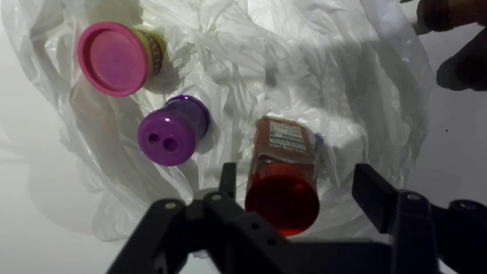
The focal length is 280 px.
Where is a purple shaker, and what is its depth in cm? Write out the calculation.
Position in the image: (173, 128)
Edge pixels: (150, 113), (197, 145)
Apparent size = √((197 − 150)² + (145 − 113)²) = 57 px
Actual size ≈ 4.1 cm
Distance = focal length × actual size / apparent size = 280 × 4.1 / 57 = 20.1 cm
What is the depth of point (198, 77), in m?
0.240
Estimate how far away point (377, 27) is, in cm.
19.8
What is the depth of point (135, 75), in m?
0.198
